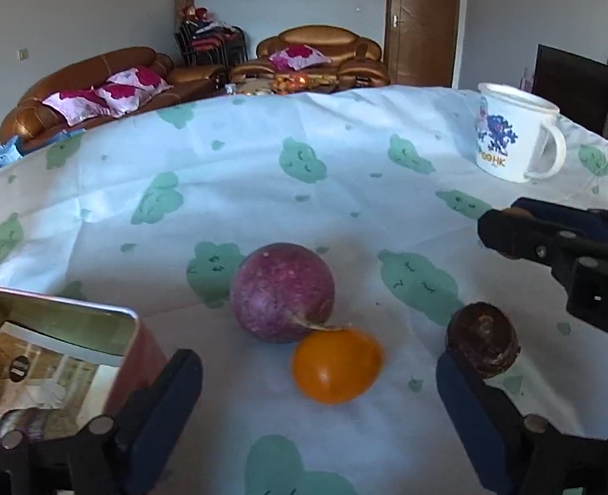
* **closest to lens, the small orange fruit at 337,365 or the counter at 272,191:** The small orange fruit.
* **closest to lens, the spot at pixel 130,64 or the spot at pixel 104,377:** The spot at pixel 104,377.
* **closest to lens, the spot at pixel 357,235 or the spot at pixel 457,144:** The spot at pixel 357,235.
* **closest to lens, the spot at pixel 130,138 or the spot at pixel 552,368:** The spot at pixel 552,368.
